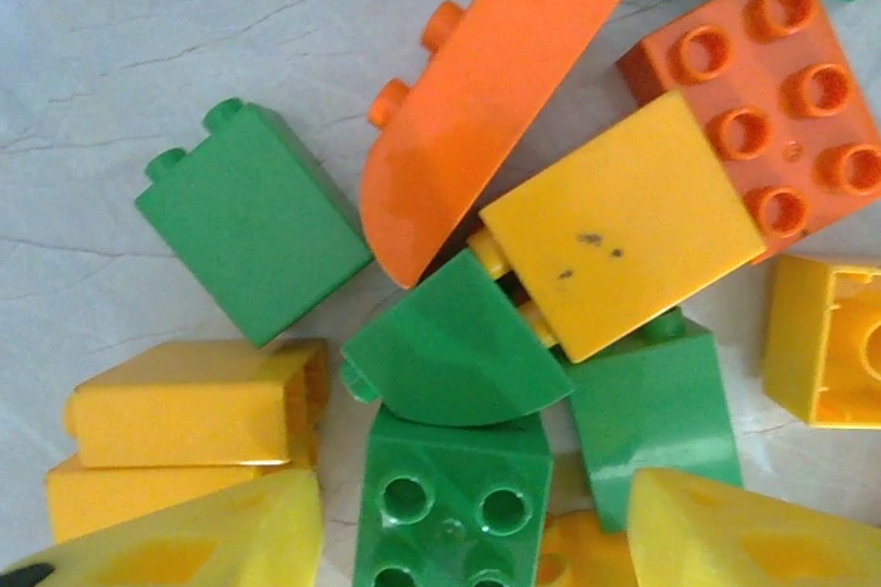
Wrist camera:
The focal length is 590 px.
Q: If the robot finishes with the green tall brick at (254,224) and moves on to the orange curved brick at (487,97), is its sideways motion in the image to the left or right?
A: right
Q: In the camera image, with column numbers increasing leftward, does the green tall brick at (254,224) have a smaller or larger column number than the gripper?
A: larger
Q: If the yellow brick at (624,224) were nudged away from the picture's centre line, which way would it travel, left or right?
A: right
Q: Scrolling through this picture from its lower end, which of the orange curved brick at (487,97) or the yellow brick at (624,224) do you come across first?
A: the yellow brick
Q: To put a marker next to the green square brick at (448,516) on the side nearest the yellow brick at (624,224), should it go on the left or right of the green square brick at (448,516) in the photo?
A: right
